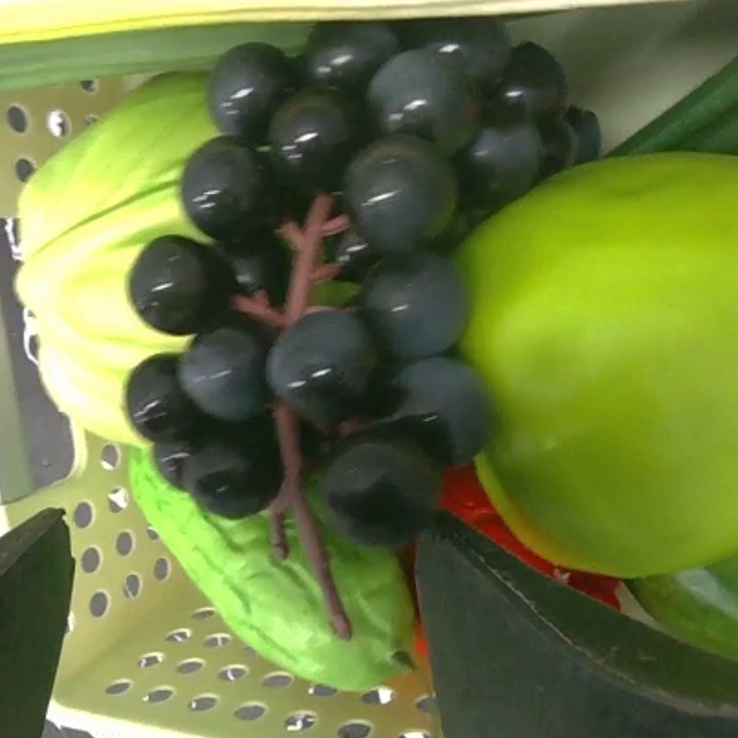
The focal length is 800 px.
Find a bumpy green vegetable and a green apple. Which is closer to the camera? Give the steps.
Bumpy green vegetable: pixel (259, 586), depth ≈ 18.3 cm
Green apple: pixel (685, 352), depth ≈ 12.0 cm
Compare the depths: 12.0 < 18.3
Closer: green apple
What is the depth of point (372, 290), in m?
0.130
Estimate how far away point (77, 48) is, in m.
0.156
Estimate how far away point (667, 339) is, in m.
0.120
